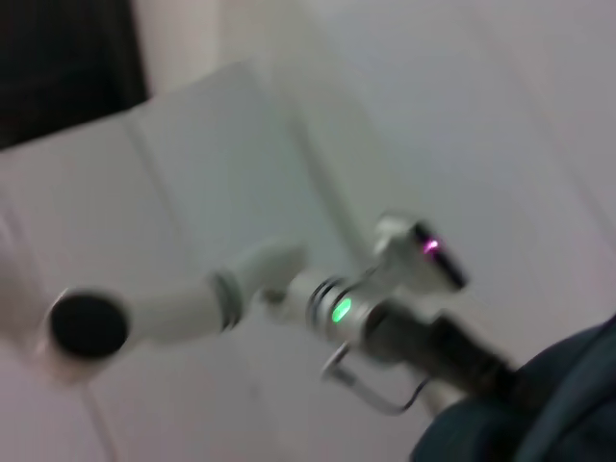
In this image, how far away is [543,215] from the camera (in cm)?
74.5

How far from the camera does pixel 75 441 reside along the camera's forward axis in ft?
4.42

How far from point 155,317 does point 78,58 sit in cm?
439.0

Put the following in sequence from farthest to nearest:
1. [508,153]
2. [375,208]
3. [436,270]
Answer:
[375,208] → [508,153] → [436,270]

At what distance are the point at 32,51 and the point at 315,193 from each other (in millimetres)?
3740

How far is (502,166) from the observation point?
0.78m

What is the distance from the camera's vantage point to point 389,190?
3.565 feet

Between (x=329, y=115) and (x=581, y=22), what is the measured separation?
2.151ft

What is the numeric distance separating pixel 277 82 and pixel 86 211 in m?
0.56

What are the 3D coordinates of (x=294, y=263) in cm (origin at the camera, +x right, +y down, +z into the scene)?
(-1.9, 2.8, 54.1)

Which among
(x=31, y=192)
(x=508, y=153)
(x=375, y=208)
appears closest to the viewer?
(x=508, y=153)

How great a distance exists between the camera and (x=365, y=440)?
1314 mm

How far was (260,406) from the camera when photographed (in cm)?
134.6

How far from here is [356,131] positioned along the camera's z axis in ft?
3.67

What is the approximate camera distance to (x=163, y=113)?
4.745 ft

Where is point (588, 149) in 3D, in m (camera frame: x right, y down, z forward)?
(0.300, -0.091, 0.645)

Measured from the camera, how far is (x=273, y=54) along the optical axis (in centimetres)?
134.3

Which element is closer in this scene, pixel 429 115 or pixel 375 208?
pixel 429 115

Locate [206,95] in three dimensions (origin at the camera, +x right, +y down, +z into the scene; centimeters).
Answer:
(-26.5, -33.6, 143.5)

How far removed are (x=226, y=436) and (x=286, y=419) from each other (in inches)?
5.71

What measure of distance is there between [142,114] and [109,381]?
0.65m

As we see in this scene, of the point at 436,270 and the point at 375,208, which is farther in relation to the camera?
the point at 375,208
